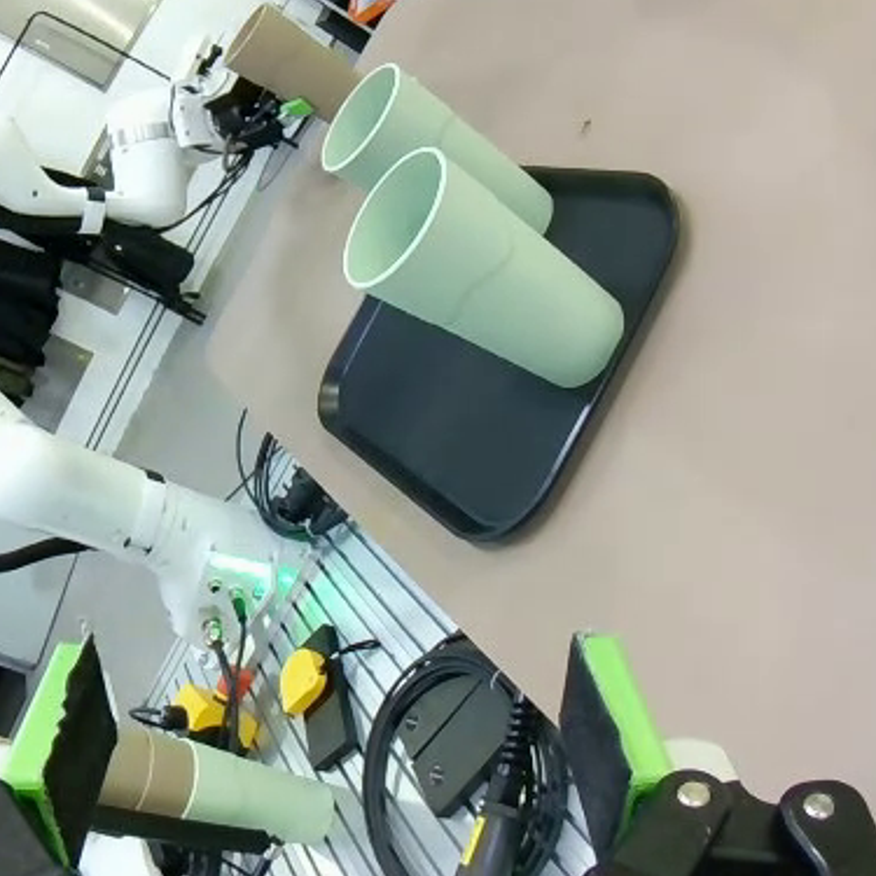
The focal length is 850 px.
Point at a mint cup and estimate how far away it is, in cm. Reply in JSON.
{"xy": [433, 248], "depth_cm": 41.7}
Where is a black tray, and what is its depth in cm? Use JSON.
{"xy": [459, 428], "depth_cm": 59.8}
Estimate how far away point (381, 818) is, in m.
0.698
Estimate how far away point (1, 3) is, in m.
3.662
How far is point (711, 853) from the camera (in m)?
0.091
